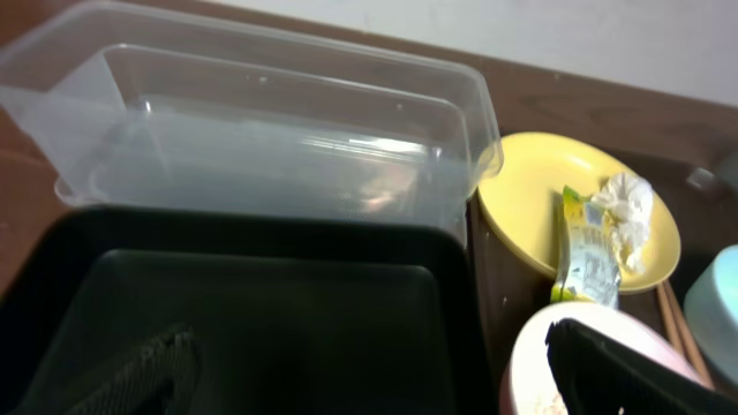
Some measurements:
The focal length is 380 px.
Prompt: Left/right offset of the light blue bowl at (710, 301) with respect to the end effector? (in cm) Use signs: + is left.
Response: -24.5

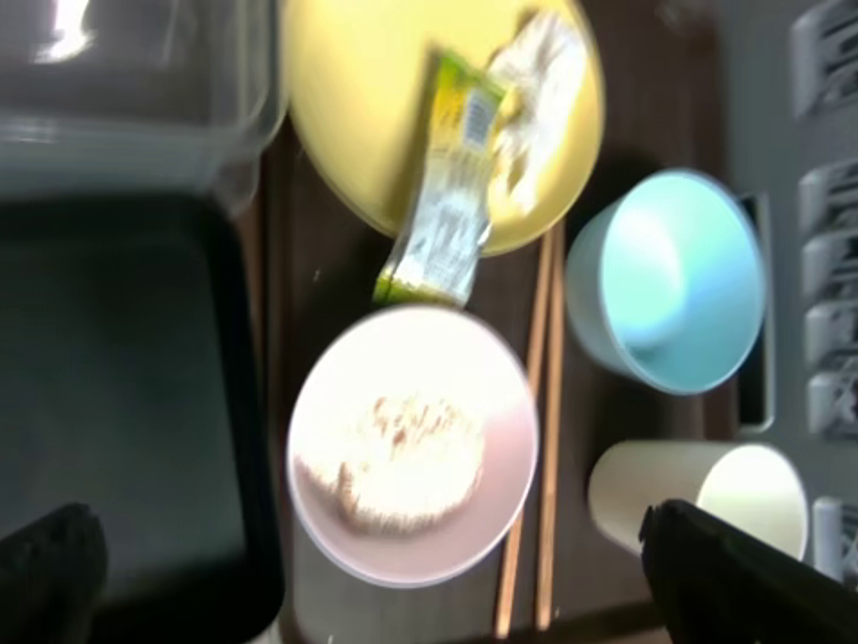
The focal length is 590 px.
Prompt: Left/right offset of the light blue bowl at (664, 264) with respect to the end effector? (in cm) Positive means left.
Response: -18.2

